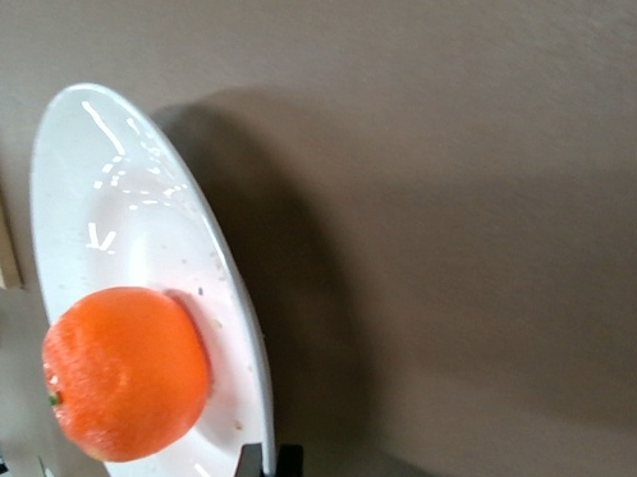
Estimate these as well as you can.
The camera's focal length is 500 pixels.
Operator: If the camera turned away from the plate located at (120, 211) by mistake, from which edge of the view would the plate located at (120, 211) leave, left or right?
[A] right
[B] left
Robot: B
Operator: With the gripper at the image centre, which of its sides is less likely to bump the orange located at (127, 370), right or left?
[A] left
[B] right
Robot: B
